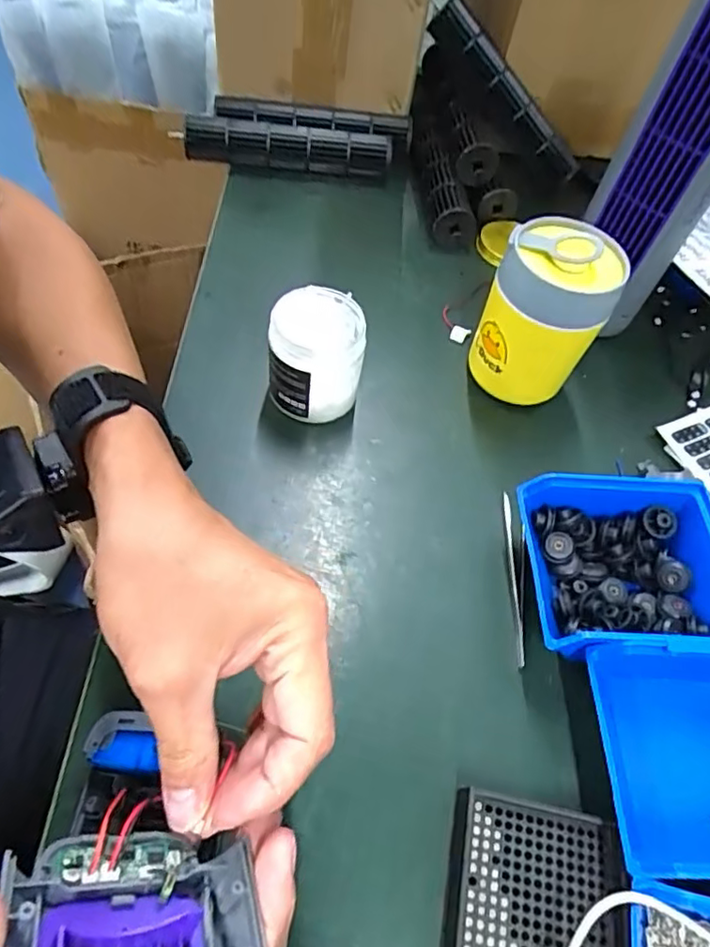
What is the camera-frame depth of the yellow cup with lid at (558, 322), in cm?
48.6
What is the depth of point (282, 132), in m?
0.636
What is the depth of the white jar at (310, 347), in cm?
46.9
